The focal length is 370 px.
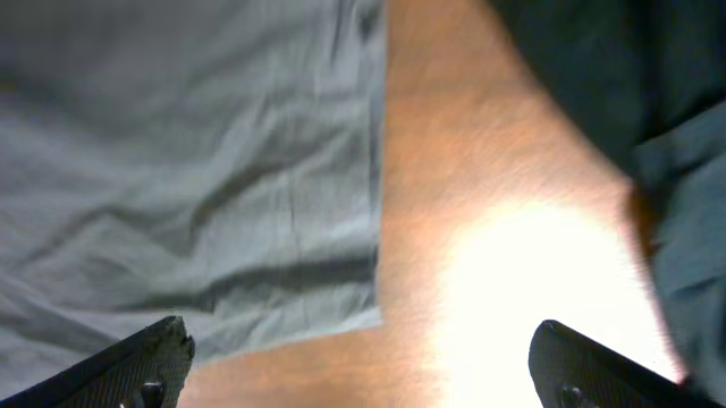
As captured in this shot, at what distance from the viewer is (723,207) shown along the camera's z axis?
0.23m

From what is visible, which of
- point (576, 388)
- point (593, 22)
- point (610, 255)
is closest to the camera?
point (576, 388)

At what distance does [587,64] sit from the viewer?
21.7cm

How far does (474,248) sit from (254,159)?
15.5 cm

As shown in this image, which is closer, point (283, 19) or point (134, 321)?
point (283, 19)

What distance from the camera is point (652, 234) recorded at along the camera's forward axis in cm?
24.3

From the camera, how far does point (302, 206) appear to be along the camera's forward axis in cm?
24.0

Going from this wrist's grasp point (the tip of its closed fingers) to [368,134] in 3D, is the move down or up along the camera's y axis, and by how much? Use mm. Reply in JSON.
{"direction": "up", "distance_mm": 78}

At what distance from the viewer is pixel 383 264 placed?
248 mm

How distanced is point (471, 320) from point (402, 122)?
0.474 feet

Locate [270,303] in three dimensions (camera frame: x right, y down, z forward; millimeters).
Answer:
(-61, 69, 253)

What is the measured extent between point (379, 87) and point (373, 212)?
0.257 ft

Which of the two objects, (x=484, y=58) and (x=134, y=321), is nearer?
(x=484, y=58)

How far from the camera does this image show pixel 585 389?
7.4 centimetres

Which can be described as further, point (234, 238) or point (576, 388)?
point (234, 238)

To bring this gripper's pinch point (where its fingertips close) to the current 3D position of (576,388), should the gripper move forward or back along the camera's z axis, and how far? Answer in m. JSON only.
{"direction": "back", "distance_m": 0.018}

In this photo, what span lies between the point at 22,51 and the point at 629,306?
16.80 inches

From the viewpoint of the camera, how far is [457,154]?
0.763 ft

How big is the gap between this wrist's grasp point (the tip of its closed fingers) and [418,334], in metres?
0.18

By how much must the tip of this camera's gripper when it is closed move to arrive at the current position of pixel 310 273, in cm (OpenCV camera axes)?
(-3.3, 1.3, 15.4)

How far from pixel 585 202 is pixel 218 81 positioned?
0.811 ft

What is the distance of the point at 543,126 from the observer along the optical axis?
23.0cm

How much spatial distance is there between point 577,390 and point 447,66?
19.1 centimetres

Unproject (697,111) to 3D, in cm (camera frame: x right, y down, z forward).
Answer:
(19.9, -5.4, 21.5)

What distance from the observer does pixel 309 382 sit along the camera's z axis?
266 millimetres

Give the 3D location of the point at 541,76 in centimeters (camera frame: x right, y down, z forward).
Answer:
(11.1, -7.7, 22.2)

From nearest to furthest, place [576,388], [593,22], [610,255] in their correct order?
[576,388], [593,22], [610,255]
